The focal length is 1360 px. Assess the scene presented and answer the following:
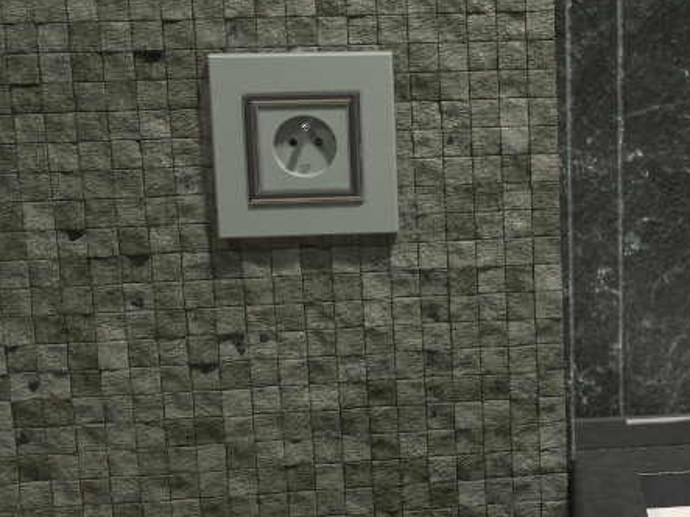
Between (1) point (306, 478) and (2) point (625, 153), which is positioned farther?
(1) point (306, 478)

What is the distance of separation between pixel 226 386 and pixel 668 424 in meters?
0.32

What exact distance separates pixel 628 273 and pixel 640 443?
134 millimetres

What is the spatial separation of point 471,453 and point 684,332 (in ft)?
0.60

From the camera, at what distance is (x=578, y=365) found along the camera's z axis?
1010 millimetres

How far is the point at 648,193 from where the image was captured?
97 centimetres

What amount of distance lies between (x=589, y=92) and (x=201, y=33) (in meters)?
0.27

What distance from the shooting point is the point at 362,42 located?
37.8 inches

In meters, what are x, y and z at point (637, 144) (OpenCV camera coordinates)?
(0.21, -0.08, 0.96)

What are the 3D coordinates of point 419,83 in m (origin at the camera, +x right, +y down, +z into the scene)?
(0.05, -0.12, 0.96)

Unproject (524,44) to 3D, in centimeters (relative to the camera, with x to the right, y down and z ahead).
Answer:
(12, -15, 95)

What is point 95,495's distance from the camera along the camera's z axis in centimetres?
107

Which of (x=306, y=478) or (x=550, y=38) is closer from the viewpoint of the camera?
(x=550, y=38)

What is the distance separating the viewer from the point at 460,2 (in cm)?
94

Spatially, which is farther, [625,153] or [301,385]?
[301,385]

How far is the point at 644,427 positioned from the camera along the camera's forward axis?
40.1 inches

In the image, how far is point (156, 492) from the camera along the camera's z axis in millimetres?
1062

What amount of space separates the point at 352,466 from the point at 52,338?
0.23m

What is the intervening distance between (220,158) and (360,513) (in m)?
0.28

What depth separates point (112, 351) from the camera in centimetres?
104

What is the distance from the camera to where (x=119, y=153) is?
1.00 m
